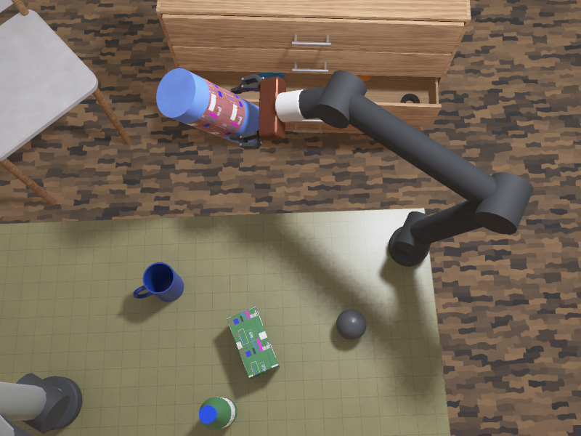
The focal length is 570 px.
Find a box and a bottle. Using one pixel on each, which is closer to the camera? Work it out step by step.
Box: pixel (253, 343), depth ≈ 120.0 cm
Bottle: pixel (205, 105), depth ≈ 101.3 cm
Compare the depths: 101.3 < 120.0
Answer: bottle
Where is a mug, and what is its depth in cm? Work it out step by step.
Position in the image: (160, 282)
Edge pixels: (143, 279), (183, 284)
Span in the image = √((183 − 143)² + (284 − 279)²) = 40 px
Actual span ≈ 8.6 cm
Distance from the camera = focal length × actual span / span in the image = 570 × 8.6 / 40 = 122.5 cm
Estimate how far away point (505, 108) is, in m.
2.379
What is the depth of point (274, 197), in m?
2.270
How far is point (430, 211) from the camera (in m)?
2.245
